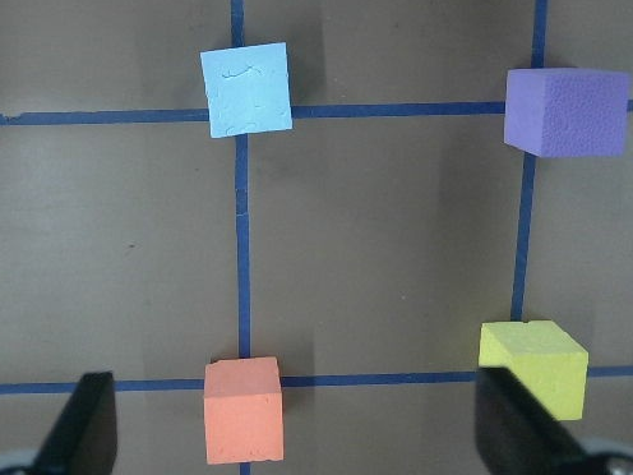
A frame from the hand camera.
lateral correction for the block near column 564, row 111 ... right
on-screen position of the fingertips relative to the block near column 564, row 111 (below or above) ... below
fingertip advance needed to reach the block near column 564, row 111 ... 26cm
